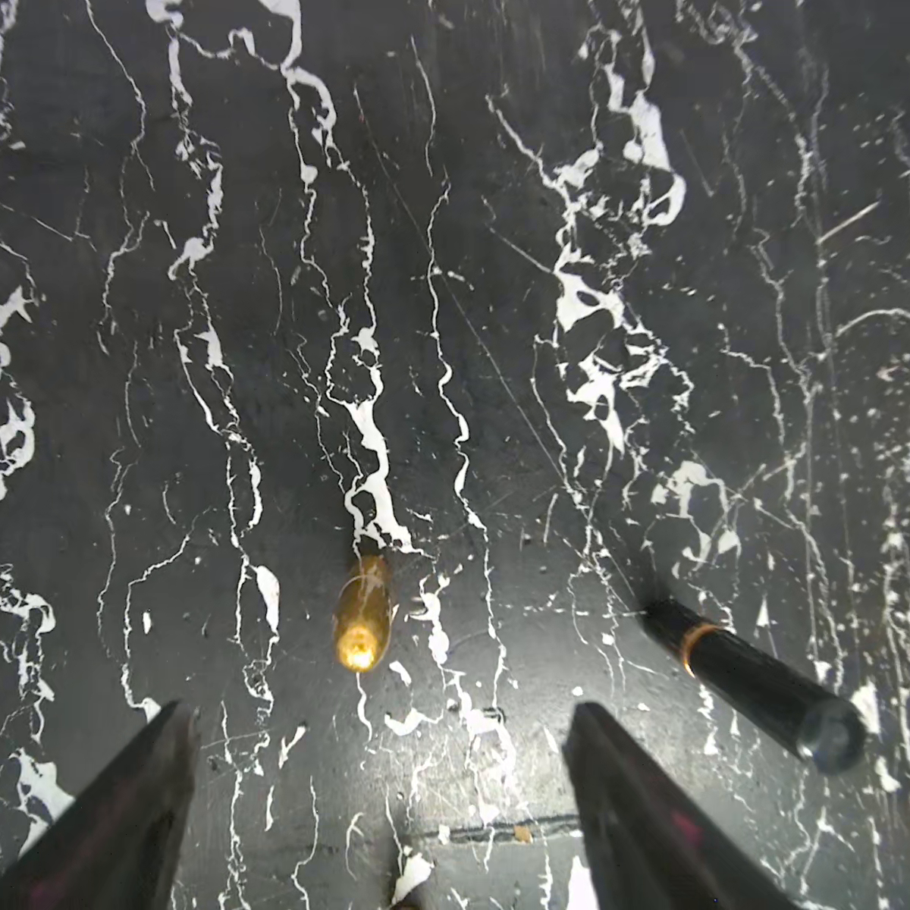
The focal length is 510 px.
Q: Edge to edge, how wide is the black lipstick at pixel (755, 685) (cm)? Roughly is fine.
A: Approximately 2 centimeters.
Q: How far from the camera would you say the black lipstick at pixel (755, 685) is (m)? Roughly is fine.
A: Approximately 0.15 meters.
